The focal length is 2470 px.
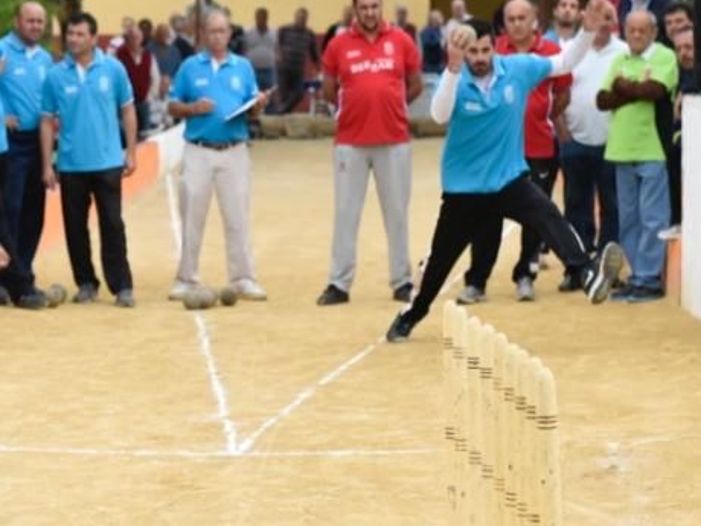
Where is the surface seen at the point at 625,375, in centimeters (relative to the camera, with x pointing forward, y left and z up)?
(1238, -137, -56)

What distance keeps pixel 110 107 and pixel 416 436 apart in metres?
5.82

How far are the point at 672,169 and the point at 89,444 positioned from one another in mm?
6218

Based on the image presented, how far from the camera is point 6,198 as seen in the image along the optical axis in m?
16.2

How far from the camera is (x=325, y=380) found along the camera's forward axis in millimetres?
12490

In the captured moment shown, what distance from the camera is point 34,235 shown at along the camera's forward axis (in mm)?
16479

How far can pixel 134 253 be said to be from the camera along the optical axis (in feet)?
65.8

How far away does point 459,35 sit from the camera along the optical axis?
13.3m

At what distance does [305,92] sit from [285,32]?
1692 millimetres

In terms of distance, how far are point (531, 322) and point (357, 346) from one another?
1.33 meters

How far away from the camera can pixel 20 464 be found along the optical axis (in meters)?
10.1

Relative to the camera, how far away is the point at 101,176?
16.0m

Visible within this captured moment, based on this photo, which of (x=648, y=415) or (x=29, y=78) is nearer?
(x=648, y=415)

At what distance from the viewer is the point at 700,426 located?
426 inches

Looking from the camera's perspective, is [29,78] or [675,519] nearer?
[675,519]

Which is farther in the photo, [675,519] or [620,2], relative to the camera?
[620,2]

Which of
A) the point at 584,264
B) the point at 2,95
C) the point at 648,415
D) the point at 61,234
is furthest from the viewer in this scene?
the point at 61,234

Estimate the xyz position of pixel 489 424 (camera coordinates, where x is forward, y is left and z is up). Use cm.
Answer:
(660, -37, -43)

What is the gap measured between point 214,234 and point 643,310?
7.22 m

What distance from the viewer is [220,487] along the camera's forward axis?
961cm

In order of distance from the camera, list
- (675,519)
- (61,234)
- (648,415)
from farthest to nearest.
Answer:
1. (61,234)
2. (648,415)
3. (675,519)

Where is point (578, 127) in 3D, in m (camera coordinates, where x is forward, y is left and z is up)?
(15.77, -1.44, 0.86)

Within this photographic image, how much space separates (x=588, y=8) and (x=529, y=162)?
1679mm
